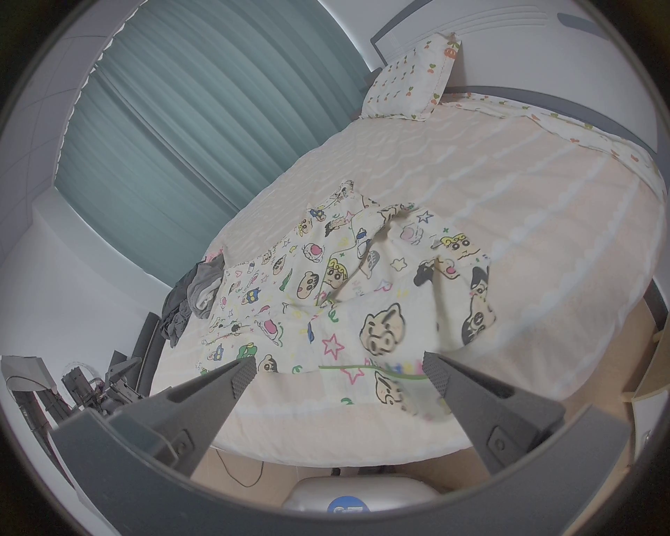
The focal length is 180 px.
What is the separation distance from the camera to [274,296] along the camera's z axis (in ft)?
1.126

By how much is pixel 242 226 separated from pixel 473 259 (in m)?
1.052

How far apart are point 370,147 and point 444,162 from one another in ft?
1.085

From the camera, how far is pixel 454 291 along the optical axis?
0.528 feet

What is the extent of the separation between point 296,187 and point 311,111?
3.318 ft

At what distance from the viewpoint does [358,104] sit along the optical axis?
47.12 inches

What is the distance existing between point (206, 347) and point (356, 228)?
1.520ft

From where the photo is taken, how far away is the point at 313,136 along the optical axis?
1.316 meters

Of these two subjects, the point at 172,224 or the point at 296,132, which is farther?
the point at 172,224

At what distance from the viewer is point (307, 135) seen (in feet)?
4.259

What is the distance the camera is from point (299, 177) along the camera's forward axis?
2.728 ft

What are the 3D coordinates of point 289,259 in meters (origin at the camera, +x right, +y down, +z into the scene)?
(-0.097, -0.020, 0.387)

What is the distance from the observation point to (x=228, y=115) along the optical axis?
3.385ft

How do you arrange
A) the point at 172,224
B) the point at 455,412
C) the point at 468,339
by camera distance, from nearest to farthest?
the point at 455,412, the point at 468,339, the point at 172,224

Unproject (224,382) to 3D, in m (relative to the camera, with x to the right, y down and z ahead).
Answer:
(-0.046, 0.047, 0.060)

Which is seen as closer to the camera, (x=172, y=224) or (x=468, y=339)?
(x=468, y=339)

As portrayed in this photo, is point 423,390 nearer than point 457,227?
Yes

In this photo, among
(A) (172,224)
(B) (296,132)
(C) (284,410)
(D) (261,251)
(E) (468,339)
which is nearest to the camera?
(E) (468,339)

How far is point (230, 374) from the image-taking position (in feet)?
0.214

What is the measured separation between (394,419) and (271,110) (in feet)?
5.846

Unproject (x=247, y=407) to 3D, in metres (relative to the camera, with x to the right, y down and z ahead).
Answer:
(-0.137, 0.219, 0.226)

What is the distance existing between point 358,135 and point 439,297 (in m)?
0.850

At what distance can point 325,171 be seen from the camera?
635 mm
